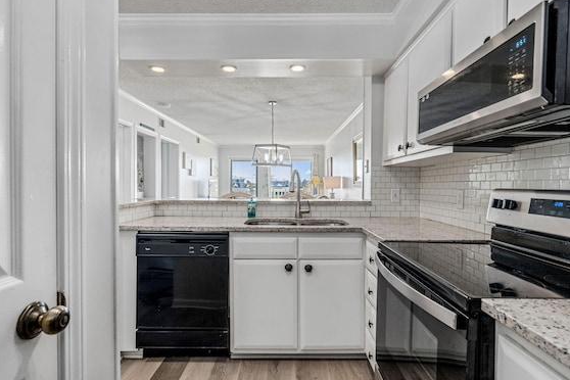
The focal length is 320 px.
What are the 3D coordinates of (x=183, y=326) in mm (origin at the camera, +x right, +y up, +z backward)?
(-667, -895, -2117)

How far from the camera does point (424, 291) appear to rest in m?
1.00

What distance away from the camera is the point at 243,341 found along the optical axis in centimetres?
208

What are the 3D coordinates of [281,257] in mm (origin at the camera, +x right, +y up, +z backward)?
(-23, -437, -2073)

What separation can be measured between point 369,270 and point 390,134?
40.3 inches

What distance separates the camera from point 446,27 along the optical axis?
1.63m

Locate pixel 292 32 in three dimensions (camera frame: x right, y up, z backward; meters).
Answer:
(0.05, 1.07, -2.19)

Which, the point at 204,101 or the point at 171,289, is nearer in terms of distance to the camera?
the point at 171,289

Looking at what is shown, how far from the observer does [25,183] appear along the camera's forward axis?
55 cm

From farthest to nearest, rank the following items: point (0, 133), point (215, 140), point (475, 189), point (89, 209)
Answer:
point (215, 140) → point (475, 189) → point (89, 209) → point (0, 133)

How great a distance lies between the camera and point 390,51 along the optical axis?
219 centimetres

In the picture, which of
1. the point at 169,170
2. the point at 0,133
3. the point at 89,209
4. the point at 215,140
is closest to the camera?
the point at 0,133

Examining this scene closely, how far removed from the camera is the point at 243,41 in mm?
2192

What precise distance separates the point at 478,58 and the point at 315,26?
1.36 metres

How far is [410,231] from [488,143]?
0.63m

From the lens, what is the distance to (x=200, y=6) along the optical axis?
2.07 metres

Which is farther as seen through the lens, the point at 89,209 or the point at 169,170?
the point at 169,170

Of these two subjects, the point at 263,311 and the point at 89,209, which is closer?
the point at 89,209

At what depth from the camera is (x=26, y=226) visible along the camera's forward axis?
55 centimetres

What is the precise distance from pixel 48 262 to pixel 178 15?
6.76 feet

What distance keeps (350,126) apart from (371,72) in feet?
10.8

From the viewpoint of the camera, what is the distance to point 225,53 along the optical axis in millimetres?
2196

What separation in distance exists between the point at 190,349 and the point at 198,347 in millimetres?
74
